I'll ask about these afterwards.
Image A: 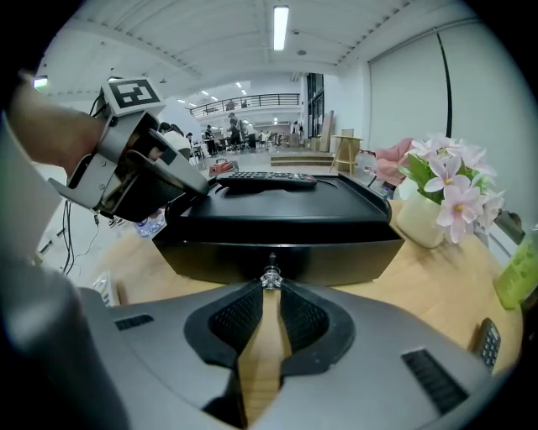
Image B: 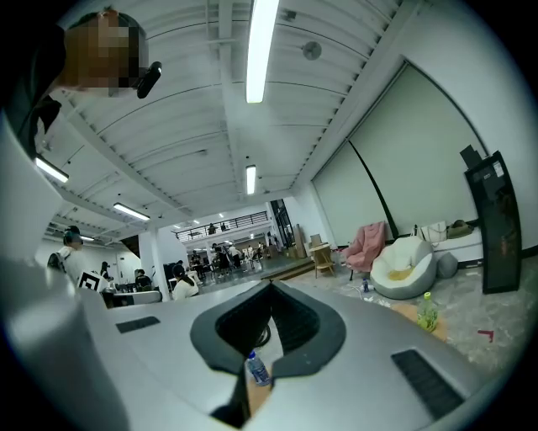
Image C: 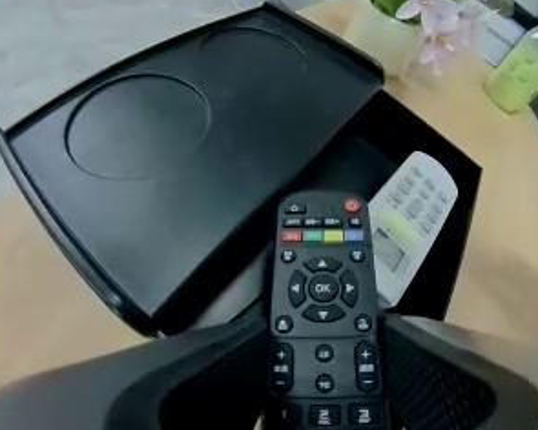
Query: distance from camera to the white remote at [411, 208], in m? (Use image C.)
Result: 0.17 m.
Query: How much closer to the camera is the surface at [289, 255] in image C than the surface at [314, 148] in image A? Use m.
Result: 4.07 m.
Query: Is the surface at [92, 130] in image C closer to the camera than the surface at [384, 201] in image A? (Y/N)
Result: N.
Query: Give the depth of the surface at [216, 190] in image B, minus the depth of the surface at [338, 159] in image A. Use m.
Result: 1.10 m.
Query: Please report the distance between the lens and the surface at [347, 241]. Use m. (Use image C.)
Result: 0.09 m.
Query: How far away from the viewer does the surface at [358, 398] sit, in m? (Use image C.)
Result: 0.07 m.
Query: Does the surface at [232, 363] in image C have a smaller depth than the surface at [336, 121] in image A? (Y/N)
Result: Y.
